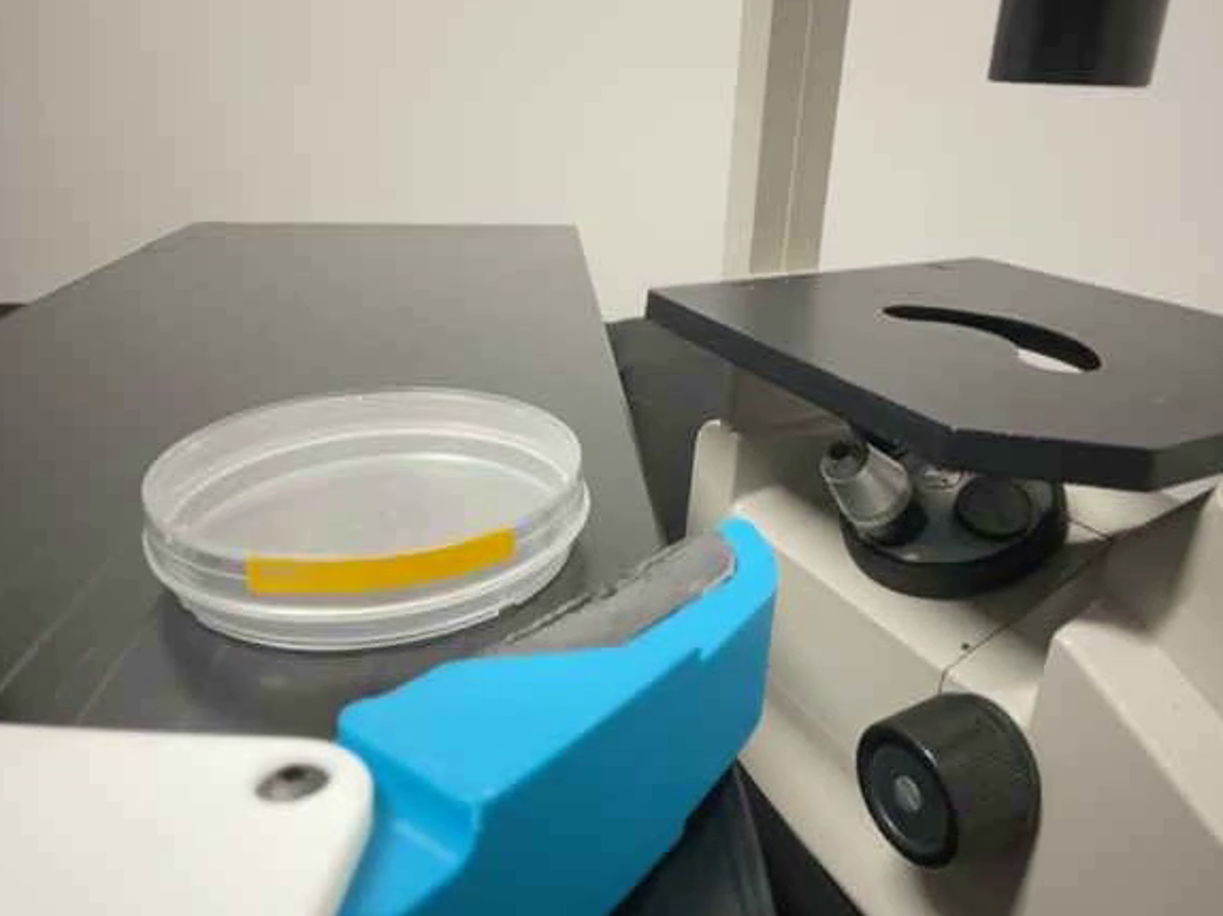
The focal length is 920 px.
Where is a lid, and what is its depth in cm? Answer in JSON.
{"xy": [359, 465], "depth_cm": 25.0}
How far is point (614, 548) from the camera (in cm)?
21.8
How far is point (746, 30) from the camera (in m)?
0.397
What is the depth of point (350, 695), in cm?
16.7
